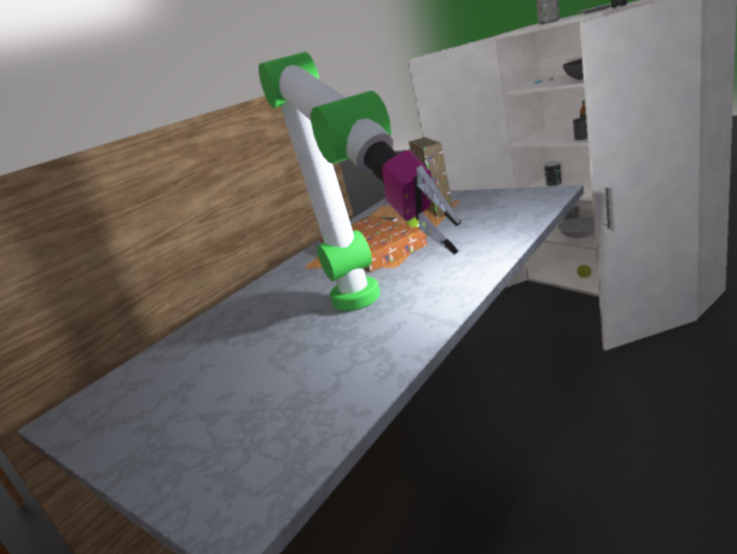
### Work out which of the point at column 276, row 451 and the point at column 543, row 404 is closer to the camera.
the point at column 276, row 451

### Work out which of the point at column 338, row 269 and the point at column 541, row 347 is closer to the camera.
the point at column 338, row 269

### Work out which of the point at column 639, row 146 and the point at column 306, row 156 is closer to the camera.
the point at column 306, row 156

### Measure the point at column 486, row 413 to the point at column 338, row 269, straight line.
1.1m

